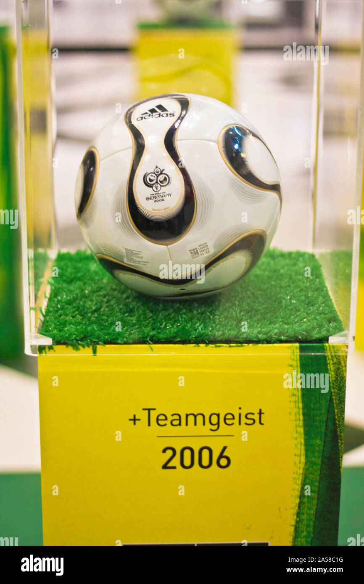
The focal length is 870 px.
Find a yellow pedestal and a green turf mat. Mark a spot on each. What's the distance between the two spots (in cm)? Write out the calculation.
Yellow pedestal: pixel (190, 444), depth ~ 92.1 cm
Green turf mat: pixel (193, 320), depth ~ 96.5 cm
Difference in the image plane ~ 13.0 cm
Depth difference = 96.5 - 92.1 = 4.4 cm
Distance = sqrt(difference in the image plane**2 + depth difference**2) = sqrt(13.0**2 + 4.4**2) = 13.7 cm
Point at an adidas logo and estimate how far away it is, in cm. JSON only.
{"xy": [156, 113], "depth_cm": 93.2}
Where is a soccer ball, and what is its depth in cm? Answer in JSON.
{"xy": [179, 197], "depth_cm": 90.1}
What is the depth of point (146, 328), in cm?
94.3
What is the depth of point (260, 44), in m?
1.22
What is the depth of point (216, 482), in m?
0.93
